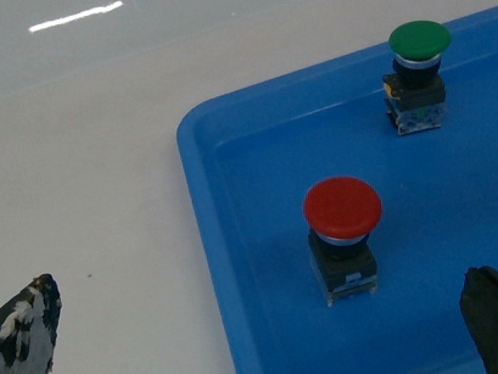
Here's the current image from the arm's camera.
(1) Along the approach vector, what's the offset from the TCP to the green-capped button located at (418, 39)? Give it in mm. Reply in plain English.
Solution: The gripper's remaining advance to be level with the green-capped button located at (418, 39) is 241 millimetres.
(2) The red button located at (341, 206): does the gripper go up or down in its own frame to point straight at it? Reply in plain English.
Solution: To aim directly at the red button located at (341, 206), the end effector must shift, in its own frame, down.
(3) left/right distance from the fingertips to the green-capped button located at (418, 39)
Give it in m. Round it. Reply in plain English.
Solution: The lateral move that lines the hand up with the green-capped button located at (418, 39) is 0.12 metres to the right.
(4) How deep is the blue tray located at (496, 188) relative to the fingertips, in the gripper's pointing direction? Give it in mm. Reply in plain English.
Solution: In the gripper's forward direction, the gap from the tips to the blue tray located at (496, 188) measures 191 millimetres.
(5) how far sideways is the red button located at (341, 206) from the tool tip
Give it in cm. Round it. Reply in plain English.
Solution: The TCP must translate sideways to align with the red button located at (341, 206), by 5 centimetres to the right.
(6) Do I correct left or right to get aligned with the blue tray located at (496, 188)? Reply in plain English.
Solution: Relative to the gripper, the blue tray located at (496, 188) is on the right.
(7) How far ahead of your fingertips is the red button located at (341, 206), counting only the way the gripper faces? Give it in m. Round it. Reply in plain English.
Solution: To be level with the red button located at (341, 206), the gripper must still advance 0.12 metres.
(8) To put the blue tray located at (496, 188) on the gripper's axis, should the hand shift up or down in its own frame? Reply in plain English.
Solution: In the tool frame, pointing straight at the blue tray located at (496, 188) requires the gripper to move down.
